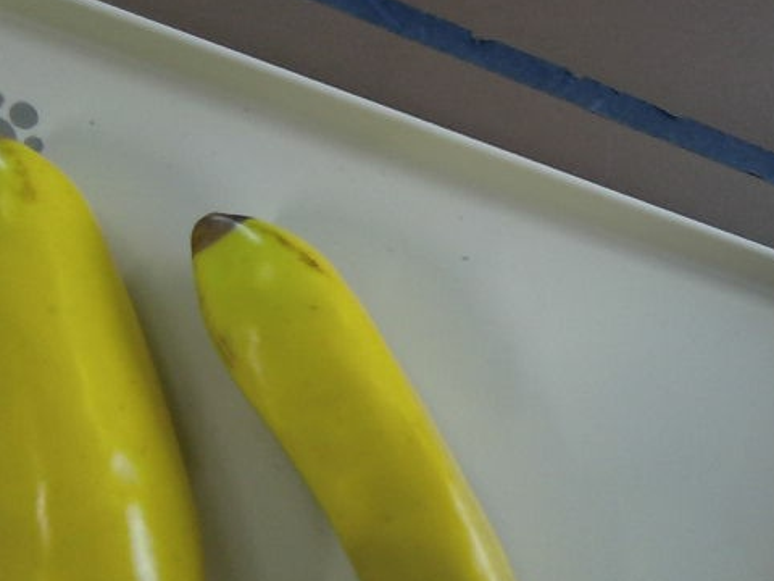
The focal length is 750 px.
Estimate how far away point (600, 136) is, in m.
0.225
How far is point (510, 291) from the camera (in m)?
0.210
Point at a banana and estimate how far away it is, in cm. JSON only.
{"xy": [299, 344], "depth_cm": 16.6}
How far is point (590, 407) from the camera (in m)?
0.208
